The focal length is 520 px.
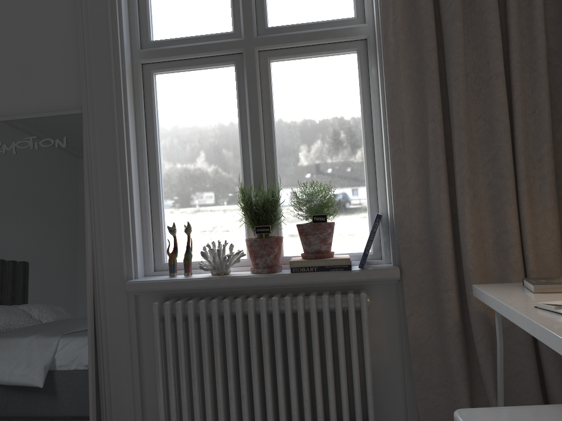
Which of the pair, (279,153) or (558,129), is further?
(279,153)

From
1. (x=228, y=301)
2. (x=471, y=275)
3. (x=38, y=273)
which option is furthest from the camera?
(x=38, y=273)

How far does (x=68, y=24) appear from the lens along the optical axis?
2.23 meters

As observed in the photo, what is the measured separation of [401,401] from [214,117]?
1.39 m

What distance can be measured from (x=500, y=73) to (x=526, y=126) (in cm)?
21

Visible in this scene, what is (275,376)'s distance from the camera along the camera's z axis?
2118 millimetres

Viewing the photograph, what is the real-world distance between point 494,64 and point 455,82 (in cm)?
16

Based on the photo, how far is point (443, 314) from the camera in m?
1.91

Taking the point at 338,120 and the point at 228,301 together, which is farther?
the point at 338,120

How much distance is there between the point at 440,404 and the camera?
196 cm

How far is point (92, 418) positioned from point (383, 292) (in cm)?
127

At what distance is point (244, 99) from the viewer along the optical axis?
2.23 m

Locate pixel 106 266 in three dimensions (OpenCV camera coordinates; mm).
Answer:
(-729, 234, 2186)

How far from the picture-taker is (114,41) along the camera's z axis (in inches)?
86.1

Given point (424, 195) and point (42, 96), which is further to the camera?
point (42, 96)

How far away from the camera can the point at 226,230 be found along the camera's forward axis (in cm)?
227

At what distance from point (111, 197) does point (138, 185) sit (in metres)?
0.13

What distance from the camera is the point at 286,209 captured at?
2.23 meters

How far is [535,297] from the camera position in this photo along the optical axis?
145 centimetres

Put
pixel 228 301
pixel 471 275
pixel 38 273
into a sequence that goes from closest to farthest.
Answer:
pixel 471 275 → pixel 228 301 → pixel 38 273

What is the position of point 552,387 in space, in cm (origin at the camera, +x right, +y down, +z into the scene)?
(93, 60, 181)

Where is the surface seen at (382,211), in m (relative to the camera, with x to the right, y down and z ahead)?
(0.41, 0.01, 2.13)

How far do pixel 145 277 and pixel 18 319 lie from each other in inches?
21.4
